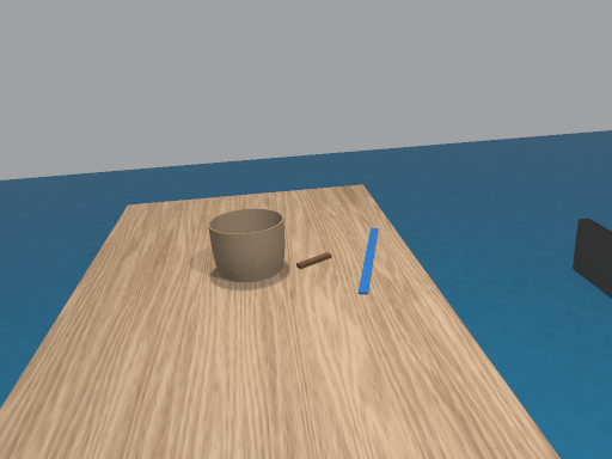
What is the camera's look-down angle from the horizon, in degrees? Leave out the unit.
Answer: 21
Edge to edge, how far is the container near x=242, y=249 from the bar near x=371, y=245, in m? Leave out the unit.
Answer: 0.120
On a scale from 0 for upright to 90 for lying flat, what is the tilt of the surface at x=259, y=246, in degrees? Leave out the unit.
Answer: 2
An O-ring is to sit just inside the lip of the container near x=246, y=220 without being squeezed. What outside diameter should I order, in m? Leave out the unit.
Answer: 0.108
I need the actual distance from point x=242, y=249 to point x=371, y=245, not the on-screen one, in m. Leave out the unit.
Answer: 0.229
